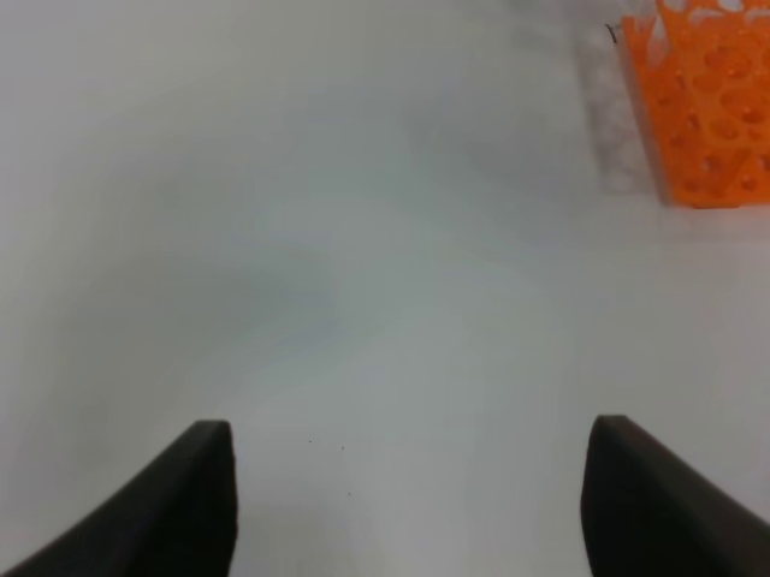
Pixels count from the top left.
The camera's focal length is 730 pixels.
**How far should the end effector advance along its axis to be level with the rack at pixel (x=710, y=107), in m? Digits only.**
0.32

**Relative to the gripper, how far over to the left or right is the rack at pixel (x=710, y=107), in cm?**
right by 18

